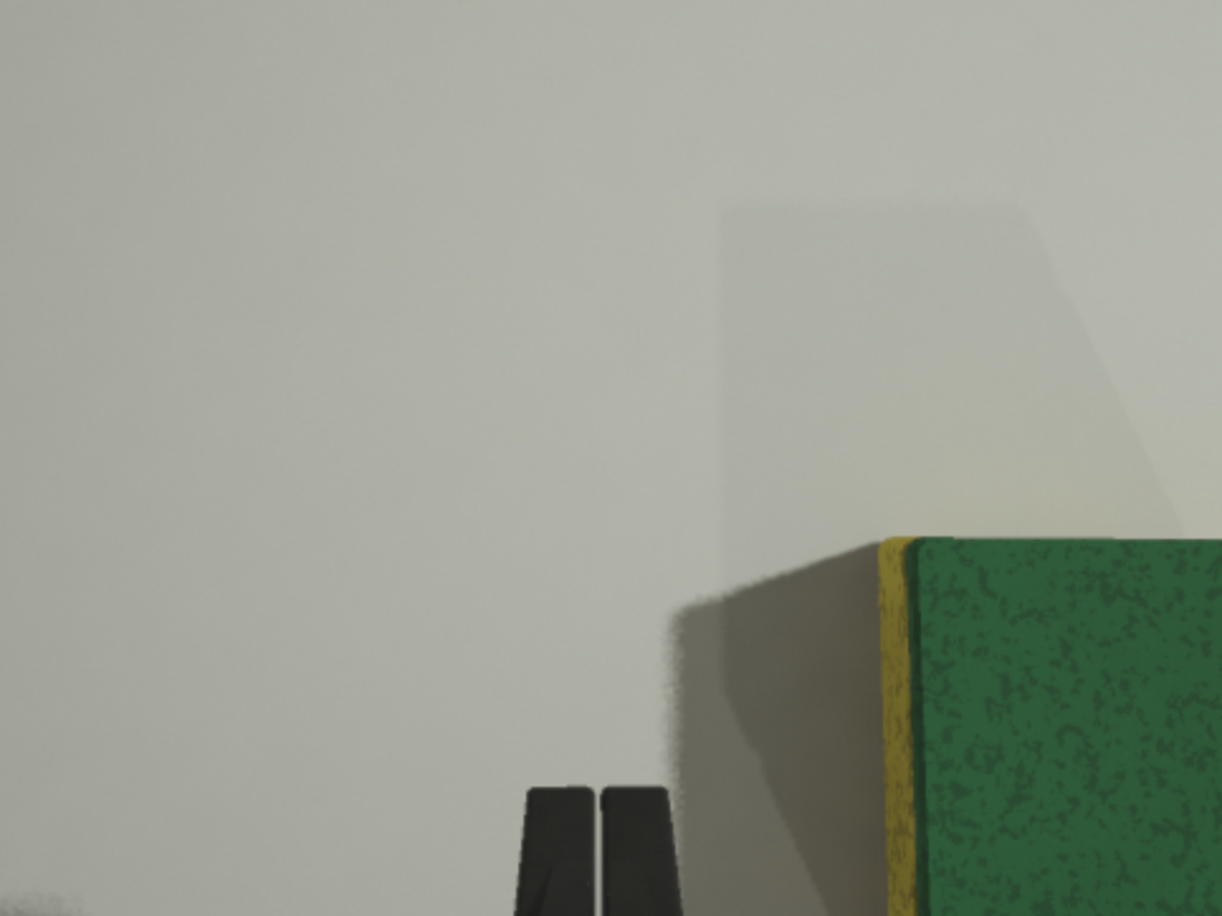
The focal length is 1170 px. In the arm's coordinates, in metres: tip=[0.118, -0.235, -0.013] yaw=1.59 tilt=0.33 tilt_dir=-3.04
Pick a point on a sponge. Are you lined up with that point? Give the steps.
Sponge: at (1086, 750)
Going straight down, the gripper lands at: (608, 719)
Gap right in the picture ≈ 0.080 m
Gap up in the picture ≈ -0.001 m
Picture right, in the arm's axes = (cos(yaw), sin(yaw)) = (cos(1.59), sin(1.59)) = (-0.019, 1.000)
Picture up, in the arm's axes = (-sin(yaw), cos(yaw)) = (-1.000, -0.019)
Move = gap right × picture right + gap up × picture up = 0.080 × (-0.019, 1.000) + (-0.001) × (-1.000, -0.019) = (-0.001, 0.080) m
New position = tip + move = (0.118, -0.235) + (-0.001, 0.080) = (0.117, -0.155) m
Length of the move = √((-0.001)² + 0.080²) = 0.080 m
Lined up (within 0.02 m)? 0.080 ≥ 0.02, so no
